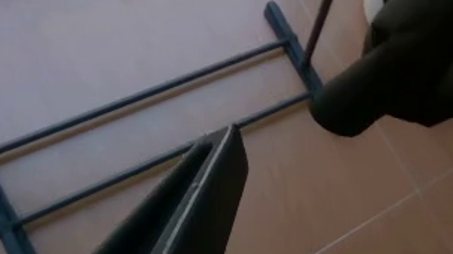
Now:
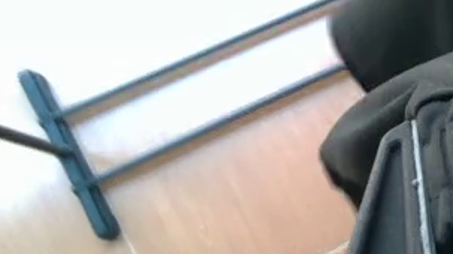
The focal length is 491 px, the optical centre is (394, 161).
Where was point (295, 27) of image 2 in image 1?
[229, 75]
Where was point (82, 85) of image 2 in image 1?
[8, 127]
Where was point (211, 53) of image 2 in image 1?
[146, 96]
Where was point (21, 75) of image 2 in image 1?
out of view
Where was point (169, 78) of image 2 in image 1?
[102, 120]
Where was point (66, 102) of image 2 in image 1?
out of view
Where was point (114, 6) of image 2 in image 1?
[45, 52]
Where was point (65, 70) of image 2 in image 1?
out of view
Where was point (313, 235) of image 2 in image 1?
out of view
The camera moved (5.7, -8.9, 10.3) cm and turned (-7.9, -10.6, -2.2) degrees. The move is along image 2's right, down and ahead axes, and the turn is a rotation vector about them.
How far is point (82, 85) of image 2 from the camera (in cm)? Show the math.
In image 1: (8, 127)
Lens distortion: too large to triangulate
Depth ≈ 107.1 cm
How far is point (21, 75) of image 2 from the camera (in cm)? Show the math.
In image 1: out of view, so can't triangulate
Depth ≈ 103.3 cm
